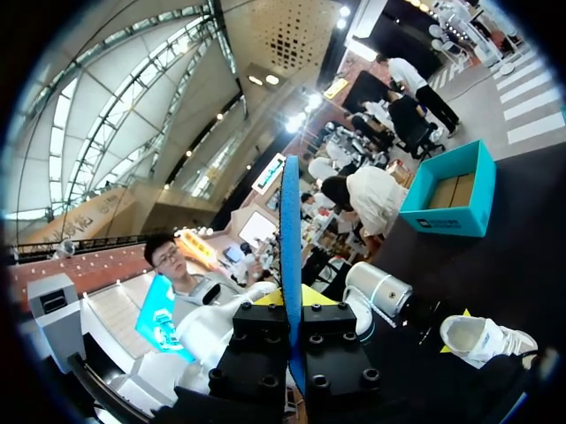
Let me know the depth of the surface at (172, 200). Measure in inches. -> 206.7in.
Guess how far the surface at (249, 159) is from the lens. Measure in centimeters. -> 682.1cm from the camera.
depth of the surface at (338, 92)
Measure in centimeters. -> That's 496.6cm.
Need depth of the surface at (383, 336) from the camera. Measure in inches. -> Its depth is about 19.5in.
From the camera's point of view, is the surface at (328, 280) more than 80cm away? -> Yes
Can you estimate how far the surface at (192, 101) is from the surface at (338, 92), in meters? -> It comes to 4.506m.
